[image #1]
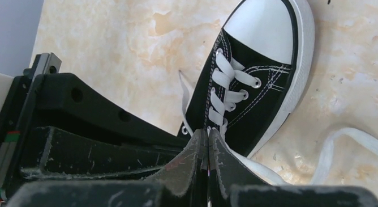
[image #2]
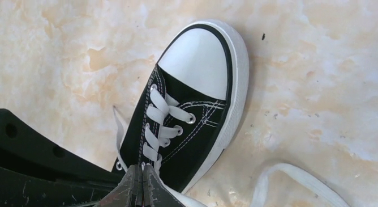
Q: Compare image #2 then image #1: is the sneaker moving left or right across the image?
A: Right
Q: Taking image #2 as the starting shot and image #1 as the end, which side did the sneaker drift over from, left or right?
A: Left
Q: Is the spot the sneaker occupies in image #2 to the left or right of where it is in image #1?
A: Left
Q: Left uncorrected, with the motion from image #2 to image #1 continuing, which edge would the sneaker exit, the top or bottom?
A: Top
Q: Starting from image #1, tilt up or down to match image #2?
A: Up
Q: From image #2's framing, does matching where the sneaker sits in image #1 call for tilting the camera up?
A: No
